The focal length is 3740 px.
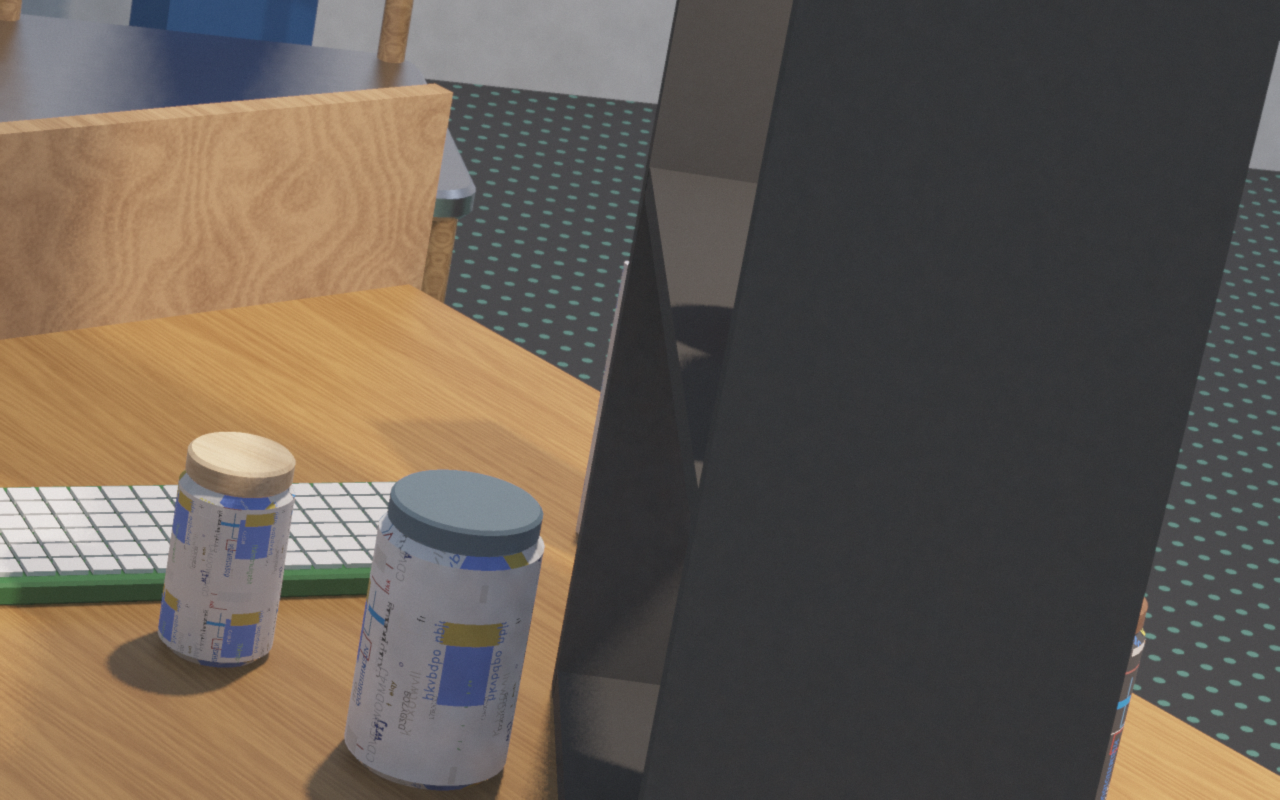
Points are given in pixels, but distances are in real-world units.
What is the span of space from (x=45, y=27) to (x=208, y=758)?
1.79m

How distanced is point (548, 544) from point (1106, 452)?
77.7 centimetres

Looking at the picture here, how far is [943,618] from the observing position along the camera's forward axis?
156.7 centimetres

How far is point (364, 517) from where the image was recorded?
2223mm

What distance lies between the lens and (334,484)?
226.1cm

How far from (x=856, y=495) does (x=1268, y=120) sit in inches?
162.93

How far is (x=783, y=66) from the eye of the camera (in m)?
1.48

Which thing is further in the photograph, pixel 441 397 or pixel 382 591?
pixel 441 397

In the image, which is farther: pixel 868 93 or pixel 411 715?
pixel 411 715

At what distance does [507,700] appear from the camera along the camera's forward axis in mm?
1949

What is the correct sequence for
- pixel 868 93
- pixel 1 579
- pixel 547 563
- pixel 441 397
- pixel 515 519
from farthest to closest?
1. pixel 441 397
2. pixel 547 563
3. pixel 1 579
4. pixel 515 519
5. pixel 868 93

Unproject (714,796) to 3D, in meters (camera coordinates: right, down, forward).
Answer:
(0.032, 0.169, 1.593)

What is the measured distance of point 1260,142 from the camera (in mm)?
5582

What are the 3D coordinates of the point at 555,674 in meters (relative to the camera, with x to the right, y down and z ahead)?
(-0.047, 0.153, 2.078)

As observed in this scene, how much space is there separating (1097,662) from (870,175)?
0.786 feet

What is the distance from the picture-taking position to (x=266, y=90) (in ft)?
11.64

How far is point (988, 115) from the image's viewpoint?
1.49m
